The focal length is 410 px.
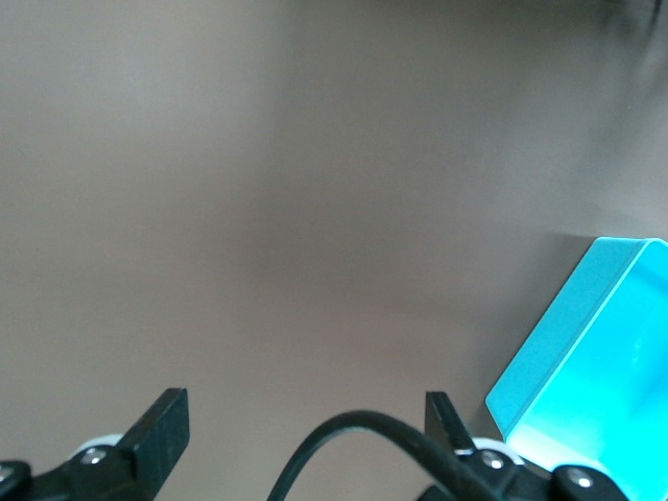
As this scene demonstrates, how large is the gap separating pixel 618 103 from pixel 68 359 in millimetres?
828

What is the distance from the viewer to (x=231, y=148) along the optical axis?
1.720 ft

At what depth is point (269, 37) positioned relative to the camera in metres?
0.502

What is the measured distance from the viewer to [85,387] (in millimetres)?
575

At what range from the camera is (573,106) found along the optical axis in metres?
0.524

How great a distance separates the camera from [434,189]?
53.9 centimetres

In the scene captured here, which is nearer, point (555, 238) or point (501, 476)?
point (501, 476)

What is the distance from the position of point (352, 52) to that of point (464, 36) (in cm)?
14.4

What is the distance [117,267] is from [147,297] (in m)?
0.057

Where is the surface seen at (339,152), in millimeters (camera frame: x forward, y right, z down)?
(528, 4, -129)

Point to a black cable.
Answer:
(364,421)

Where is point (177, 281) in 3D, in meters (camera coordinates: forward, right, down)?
(0.552, -0.218, 0.040)

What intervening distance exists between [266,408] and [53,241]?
373 mm

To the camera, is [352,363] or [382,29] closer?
[382,29]

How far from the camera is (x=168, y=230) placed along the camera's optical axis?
21.27 inches

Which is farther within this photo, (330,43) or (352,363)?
(352,363)

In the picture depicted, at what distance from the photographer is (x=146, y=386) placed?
0.578 meters

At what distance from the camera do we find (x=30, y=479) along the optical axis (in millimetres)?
104
